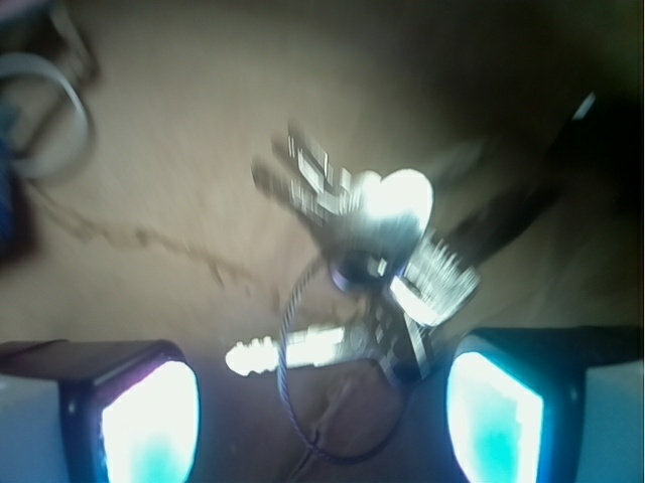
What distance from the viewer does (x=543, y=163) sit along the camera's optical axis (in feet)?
0.31

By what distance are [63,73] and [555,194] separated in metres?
0.15

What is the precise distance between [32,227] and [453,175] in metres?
0.12

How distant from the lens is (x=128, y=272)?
0.09 meters

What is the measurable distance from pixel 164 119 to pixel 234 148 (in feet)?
0.07

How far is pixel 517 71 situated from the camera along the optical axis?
0.09 metres

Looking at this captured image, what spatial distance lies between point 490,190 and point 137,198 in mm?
100

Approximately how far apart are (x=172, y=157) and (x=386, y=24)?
0.07 metres

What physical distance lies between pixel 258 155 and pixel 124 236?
0.144ft

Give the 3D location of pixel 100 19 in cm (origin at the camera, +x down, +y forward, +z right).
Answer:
(-6.9, 9.3, -6.3)

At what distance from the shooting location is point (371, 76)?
0.10 meters

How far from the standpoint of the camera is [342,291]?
0.304 ft

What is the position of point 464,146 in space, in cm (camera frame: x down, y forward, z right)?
(-3.0, 9.6, 4.6)

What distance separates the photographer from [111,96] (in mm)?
93

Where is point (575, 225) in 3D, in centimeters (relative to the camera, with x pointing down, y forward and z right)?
(-0.6, 9.0, 7.7)

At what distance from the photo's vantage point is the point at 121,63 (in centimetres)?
9.3

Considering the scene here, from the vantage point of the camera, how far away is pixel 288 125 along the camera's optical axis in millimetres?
97

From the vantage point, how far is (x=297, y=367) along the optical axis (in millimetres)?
90
